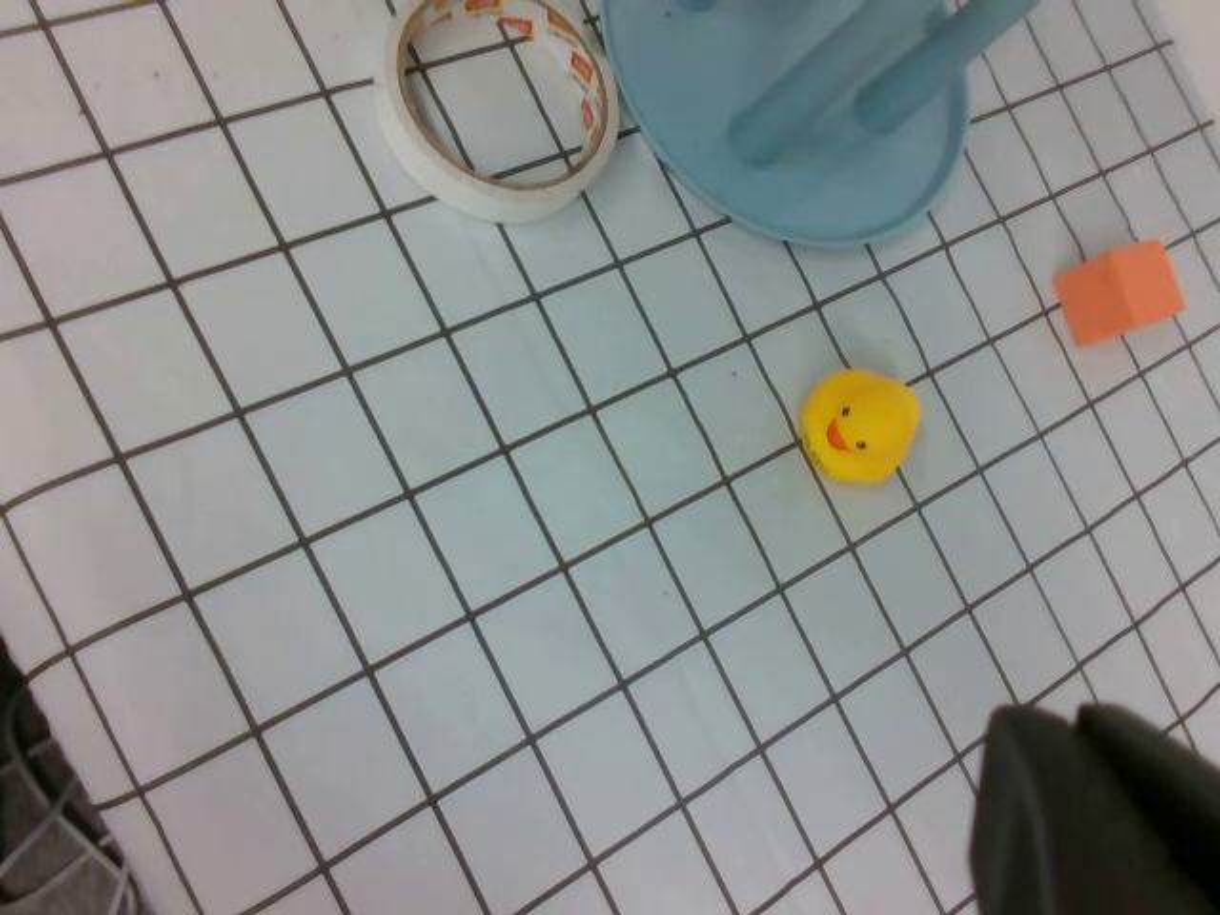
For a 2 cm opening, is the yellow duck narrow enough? No.
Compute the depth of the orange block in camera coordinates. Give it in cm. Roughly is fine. 53 cm.
